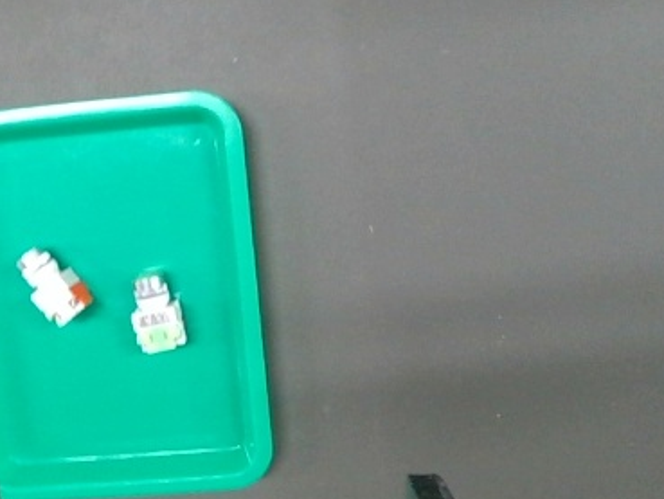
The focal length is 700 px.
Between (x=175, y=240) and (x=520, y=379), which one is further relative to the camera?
(x=520, y=379)

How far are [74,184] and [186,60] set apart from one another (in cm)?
13.8

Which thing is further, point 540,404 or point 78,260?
point 540,404

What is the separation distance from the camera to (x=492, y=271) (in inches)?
23.58

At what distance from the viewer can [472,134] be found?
0.58 meters

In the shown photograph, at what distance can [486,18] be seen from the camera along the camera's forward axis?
1.860 ft

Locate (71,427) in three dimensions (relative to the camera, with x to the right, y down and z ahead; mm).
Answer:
(-232, 159, 595)

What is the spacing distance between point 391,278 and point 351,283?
3.3 cm

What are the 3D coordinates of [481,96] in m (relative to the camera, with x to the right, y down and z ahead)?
(0.117, -0.122, 0.576)

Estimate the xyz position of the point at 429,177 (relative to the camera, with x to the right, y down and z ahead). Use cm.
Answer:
(7.8, -5.9, 58.3)

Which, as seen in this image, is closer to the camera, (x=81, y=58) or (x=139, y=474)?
(x=81, y=58)

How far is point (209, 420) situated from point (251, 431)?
1.73 inches

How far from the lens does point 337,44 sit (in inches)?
22.12

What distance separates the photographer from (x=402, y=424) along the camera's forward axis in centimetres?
61.5

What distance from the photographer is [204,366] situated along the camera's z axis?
1.949ft

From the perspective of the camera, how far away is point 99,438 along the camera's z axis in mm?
598

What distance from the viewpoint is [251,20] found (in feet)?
1.82

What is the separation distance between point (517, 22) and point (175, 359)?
1.284 ft

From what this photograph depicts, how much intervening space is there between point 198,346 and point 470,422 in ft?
0.80

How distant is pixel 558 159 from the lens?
0.59 m

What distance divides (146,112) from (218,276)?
0.482ft
